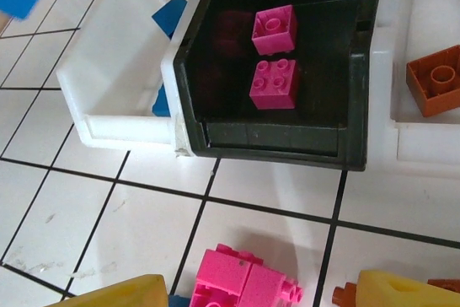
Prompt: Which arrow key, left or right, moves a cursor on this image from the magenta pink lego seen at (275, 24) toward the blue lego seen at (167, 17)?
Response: left

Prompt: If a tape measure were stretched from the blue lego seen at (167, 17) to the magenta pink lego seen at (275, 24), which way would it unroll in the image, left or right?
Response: right

